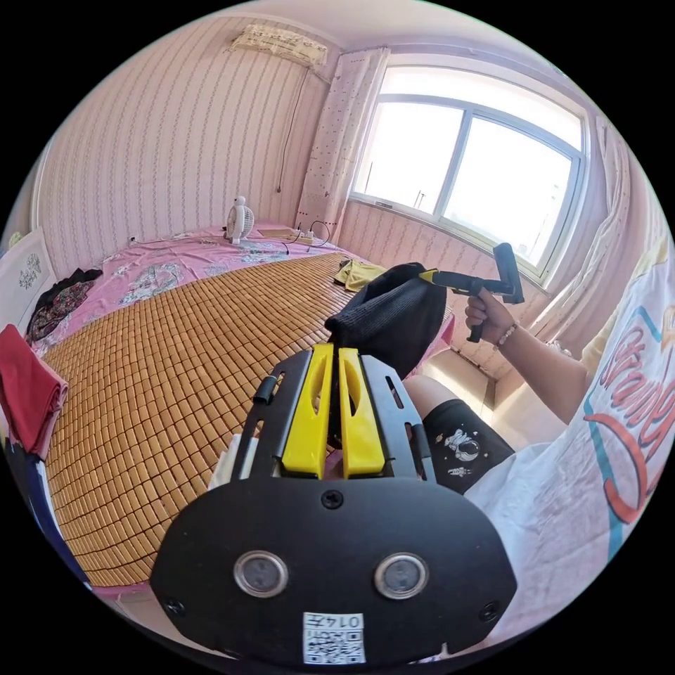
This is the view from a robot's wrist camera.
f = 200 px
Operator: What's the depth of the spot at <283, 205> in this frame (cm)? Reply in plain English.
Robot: Close to 168.7 centimeters.
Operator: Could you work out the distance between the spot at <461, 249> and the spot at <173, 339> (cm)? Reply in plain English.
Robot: Roughly 167.3 centimeters.
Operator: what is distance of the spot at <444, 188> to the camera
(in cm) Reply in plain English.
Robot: Looks like 116.8 centimeters.
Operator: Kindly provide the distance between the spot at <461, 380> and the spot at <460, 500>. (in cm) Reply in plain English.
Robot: Roughly 159.2 centimeters.
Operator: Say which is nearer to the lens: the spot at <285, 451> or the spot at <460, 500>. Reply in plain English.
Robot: The closer one is the spot at <460, 500>.
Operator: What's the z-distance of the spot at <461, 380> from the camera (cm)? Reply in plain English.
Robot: Its depth is about 134.4 centimeters.
